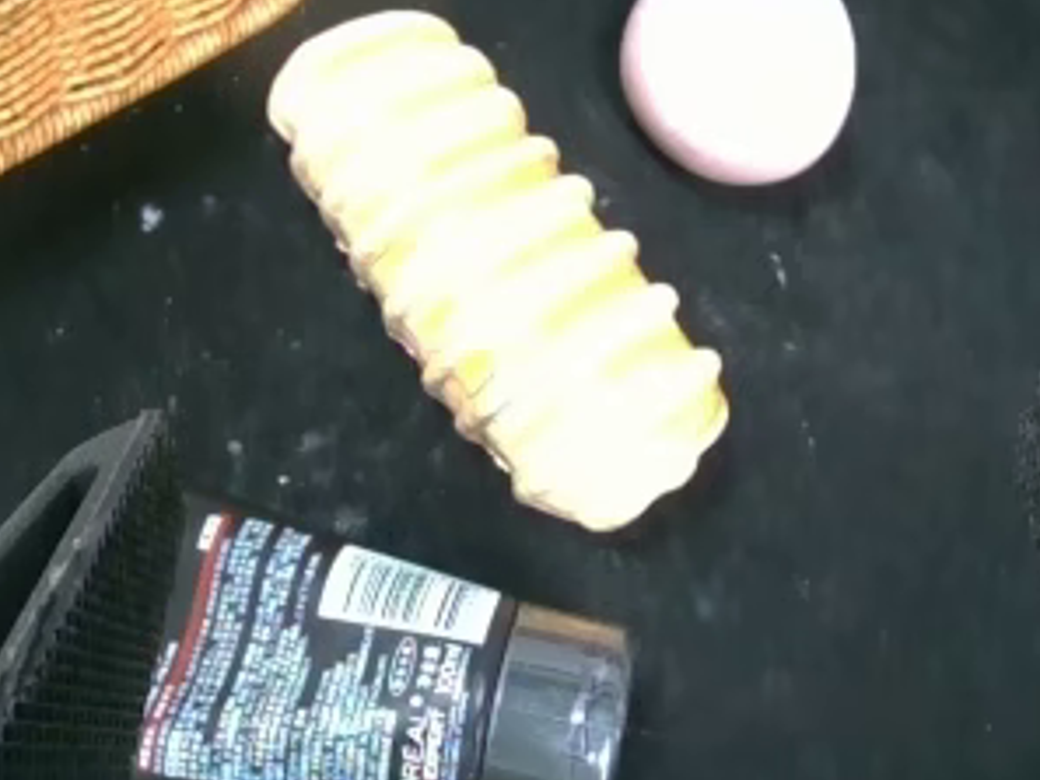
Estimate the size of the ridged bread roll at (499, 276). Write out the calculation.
True span ≈ 14.2 cm
Opposite edges: (314, 40), (667, 489)
Span in the image = √((667 − 314)² + (489 − 40)²) = 571 px
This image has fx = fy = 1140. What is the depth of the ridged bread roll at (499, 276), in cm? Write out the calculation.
Depth = focal length × true span ÷ span in the image = 1140 × 14.2 ÷ 571 = 28.4 cm
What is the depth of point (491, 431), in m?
0.27
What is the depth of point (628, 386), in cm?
26.6
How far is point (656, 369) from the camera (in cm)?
27.0
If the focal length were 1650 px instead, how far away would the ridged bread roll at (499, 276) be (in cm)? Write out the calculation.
Depth = focal length × true span ÷ span in the image = 1650 × 14.2 ÷ 571 = 41.0 cm
